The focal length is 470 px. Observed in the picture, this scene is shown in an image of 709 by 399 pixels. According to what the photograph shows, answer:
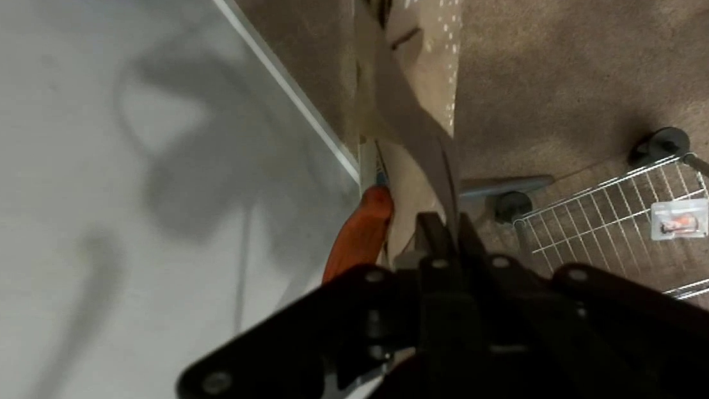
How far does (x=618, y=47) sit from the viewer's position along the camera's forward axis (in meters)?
1.141

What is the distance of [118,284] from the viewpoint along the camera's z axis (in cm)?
56.9

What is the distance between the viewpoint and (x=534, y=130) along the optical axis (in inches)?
49.39

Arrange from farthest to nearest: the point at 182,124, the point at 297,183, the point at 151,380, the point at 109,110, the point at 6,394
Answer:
the point at 297,183 > the point at 182,124 > the point at 109,110 > the point at 151,380 > the point at 6,394

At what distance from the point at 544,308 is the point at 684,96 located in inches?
52.42

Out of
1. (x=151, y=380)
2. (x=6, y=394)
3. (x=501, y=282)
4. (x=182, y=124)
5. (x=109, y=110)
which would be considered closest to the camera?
(x=501, y=282)

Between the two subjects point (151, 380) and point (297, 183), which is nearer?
point (151, 380)

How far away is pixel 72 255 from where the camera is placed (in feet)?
1.774

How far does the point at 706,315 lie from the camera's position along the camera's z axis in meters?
0.103

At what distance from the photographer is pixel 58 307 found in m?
0.496

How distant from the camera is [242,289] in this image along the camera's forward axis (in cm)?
73.5

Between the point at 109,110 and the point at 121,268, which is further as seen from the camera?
the point at 109,110

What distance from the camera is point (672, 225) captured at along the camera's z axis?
1.046m

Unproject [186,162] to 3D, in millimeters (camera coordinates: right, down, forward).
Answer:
(-282, -61, 792)

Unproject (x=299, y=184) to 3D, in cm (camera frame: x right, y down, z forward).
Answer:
(-12.6, -3.5, 106.7)

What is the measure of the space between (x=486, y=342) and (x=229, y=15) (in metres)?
1.317

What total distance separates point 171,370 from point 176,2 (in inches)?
33.20

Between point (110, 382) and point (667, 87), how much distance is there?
4.285 feet

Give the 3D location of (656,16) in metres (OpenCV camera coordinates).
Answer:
(0.714, -0.432, 1.101)

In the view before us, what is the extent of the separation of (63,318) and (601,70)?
48.27 inches

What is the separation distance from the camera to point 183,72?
936 mm

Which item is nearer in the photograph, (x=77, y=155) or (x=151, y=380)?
(x=151, y=380)

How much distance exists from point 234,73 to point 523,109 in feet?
2.445
